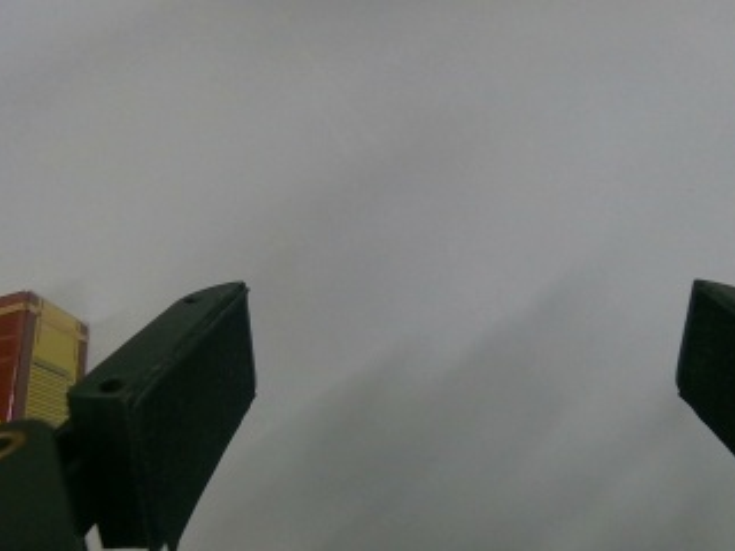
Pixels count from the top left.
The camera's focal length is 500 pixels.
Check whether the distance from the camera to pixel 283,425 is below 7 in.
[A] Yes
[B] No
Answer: A
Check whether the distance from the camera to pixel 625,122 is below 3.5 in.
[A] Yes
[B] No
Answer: B
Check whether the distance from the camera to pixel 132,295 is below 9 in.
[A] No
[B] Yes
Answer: B
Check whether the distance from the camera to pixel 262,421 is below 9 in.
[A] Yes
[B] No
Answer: A
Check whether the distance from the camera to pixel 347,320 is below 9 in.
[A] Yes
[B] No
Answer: A
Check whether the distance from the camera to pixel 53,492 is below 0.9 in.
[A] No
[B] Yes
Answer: A
